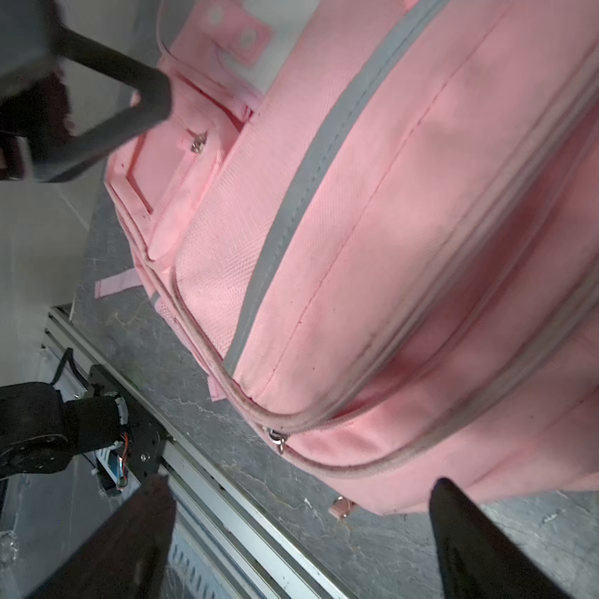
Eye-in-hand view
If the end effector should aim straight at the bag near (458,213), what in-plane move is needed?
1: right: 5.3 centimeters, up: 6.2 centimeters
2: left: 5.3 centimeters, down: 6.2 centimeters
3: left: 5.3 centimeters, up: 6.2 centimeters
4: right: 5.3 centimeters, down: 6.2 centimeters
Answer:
1
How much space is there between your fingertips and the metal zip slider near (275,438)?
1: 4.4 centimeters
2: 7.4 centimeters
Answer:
2
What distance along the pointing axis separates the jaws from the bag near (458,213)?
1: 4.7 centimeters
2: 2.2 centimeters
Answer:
1
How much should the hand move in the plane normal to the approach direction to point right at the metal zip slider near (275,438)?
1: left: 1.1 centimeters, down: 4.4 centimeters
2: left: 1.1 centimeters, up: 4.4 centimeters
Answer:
1
